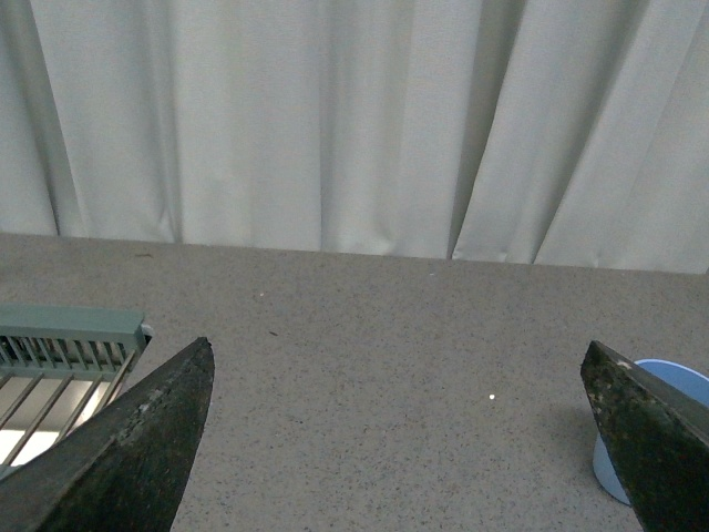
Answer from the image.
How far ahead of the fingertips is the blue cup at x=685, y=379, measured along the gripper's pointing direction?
18.2 centimeters
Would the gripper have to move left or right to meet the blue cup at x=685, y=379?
Right
